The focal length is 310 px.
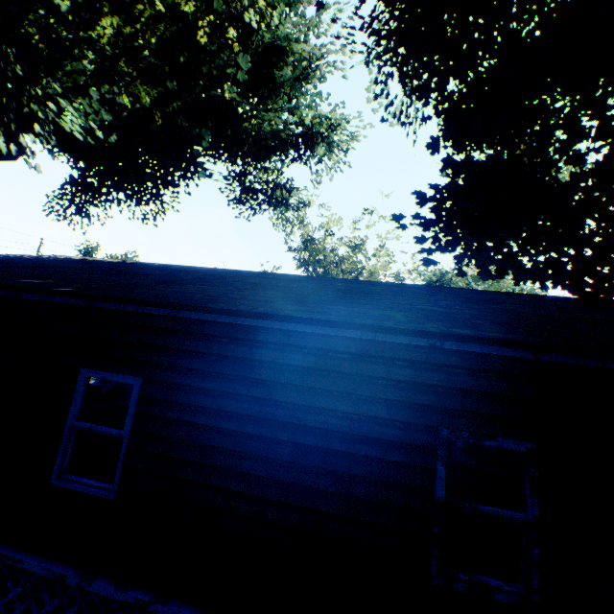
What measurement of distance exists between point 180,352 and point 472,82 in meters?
9.90

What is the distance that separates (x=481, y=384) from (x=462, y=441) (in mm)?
10635

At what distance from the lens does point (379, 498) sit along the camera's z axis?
354 cm

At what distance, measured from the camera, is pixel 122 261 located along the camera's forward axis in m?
10.7

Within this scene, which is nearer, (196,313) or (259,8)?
(196,313)

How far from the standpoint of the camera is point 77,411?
445cm

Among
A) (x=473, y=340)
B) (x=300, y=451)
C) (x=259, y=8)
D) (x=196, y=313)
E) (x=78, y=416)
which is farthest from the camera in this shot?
(x=259, y=8)

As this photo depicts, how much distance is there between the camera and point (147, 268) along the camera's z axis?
8016 millimetres

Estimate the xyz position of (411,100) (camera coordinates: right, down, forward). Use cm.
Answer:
(352, -698, 1037)

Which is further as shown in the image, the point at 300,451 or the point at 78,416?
the point at 78,416

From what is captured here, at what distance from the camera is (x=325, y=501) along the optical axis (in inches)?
143

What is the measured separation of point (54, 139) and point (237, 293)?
47.3ft

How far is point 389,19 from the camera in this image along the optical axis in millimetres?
5820

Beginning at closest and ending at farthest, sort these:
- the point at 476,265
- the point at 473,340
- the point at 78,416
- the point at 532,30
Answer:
the point at 473,340, the point at 78,416, the point at 476,265, the point at 532,30

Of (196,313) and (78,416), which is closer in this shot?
(196,313)

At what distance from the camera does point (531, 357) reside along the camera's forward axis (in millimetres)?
2471

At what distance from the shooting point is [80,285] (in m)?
3.78

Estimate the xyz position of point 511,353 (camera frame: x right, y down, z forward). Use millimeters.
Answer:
(1669, 379, 2502)

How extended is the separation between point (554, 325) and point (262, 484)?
381 cm

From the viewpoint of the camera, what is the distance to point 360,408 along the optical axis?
3775 mm

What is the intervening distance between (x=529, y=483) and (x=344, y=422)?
2045 millimetres

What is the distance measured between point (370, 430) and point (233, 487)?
186 centimetres

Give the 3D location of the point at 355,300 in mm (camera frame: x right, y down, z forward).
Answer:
(667, -86, 4227)
